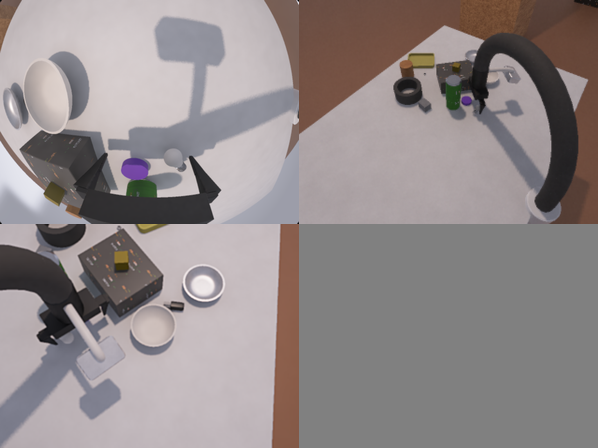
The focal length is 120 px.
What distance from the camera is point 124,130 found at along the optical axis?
0.136 meters

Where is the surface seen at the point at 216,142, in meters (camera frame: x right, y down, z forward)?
(0.099, 0.045, 0.145)

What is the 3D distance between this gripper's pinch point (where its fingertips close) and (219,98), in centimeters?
11.5

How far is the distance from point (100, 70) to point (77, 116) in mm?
69

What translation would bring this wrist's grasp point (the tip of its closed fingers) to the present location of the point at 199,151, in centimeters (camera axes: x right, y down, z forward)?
(7.5, 0.1, 1.1)

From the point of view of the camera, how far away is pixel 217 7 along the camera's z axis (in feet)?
0.253

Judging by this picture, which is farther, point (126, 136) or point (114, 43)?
point (126, 136)

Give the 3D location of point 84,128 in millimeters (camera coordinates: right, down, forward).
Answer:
(-87, 23, 136)

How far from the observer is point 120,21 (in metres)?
0.089

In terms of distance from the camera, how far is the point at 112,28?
9.2 centimetres

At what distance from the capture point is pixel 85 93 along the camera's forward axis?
0.118 metres

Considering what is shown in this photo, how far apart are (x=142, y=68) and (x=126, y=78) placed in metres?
0.020

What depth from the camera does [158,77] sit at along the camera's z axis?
11.2 centimetres

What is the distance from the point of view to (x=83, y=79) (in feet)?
0.365

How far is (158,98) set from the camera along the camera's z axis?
0.121 meters

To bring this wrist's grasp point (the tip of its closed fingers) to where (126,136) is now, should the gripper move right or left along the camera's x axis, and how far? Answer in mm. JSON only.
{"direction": "left", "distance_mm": 27}

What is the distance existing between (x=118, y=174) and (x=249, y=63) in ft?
0.849

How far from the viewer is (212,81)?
0.370ft

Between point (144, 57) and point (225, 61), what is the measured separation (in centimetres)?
9.2

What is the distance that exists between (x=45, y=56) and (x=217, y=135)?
0.262 m

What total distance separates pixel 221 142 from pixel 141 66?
15.2cm

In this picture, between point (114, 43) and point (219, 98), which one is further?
point (219, 98)

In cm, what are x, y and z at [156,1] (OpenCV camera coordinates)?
(0.7, -11.5, 8.0)
